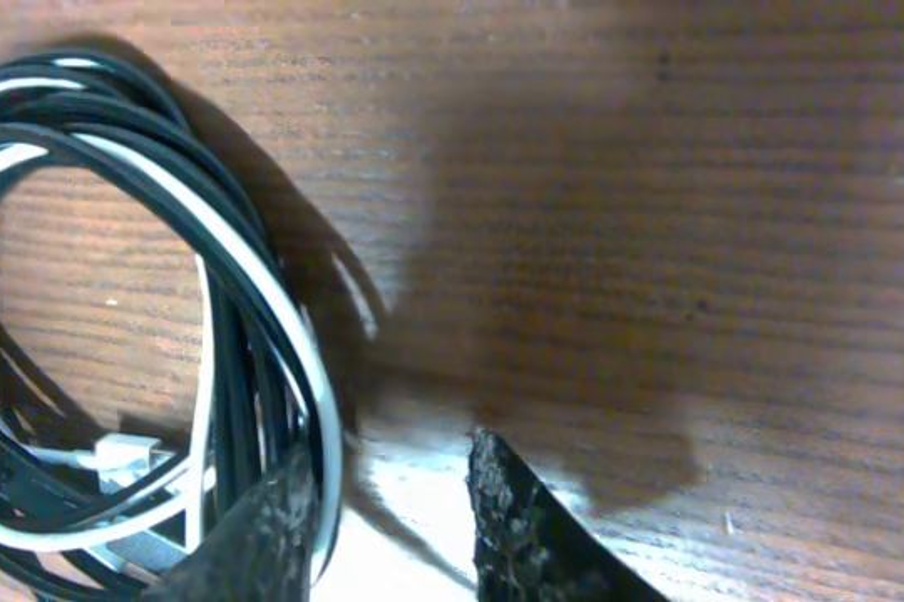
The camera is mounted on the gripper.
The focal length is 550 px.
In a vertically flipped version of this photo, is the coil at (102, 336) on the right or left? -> Left
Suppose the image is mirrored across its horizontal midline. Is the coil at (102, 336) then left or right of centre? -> Left
